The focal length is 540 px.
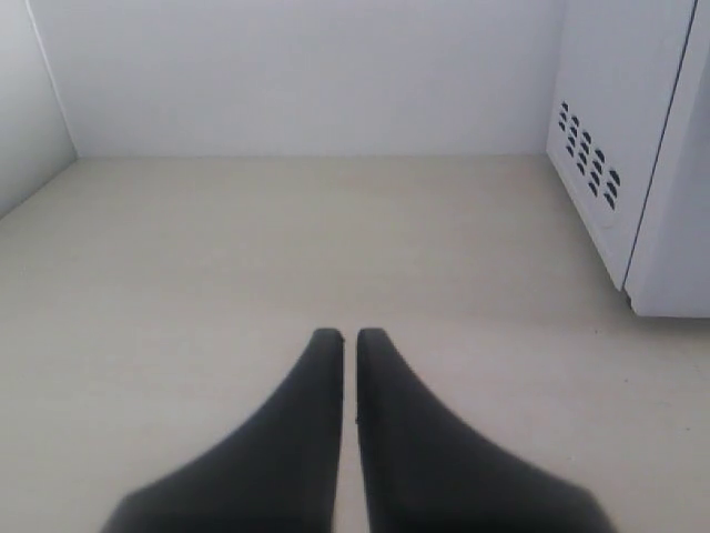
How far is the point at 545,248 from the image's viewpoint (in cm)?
48.3

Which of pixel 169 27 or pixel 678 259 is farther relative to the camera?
pixel 169 27

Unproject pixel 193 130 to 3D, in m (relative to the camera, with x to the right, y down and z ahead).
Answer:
(-0.195, -0.136, 0.670)

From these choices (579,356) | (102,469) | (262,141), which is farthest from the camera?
(262,141)

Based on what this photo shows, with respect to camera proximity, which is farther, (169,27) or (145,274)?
(169,27)

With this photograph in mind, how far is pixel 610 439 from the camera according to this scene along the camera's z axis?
31.3 centimetres

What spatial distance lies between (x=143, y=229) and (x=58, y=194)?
14.6 centimetres

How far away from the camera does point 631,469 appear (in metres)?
0.296

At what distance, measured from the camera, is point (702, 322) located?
391mm

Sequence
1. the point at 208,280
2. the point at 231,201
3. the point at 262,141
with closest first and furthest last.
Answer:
1. the point at 208,280
2. the point at 231,201
3. the point at 262,141

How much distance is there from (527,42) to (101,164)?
1.696 feet

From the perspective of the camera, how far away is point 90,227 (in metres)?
0.548

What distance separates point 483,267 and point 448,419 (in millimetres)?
400

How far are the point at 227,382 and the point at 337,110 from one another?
374 millimetres

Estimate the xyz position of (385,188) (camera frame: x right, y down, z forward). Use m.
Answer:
(0.036, -0.059, 0.596)

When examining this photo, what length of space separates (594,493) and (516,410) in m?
0.061

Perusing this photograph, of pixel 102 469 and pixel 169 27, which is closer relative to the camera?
pixel 102 469

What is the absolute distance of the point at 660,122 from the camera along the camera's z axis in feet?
1.111

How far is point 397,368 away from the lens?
92 millimetres

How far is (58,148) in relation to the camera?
0.670m

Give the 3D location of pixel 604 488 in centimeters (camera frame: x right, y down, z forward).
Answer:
(13.1, 12.8, 28.8)

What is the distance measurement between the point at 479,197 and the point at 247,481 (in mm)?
535

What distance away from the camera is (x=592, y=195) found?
0.446 metres
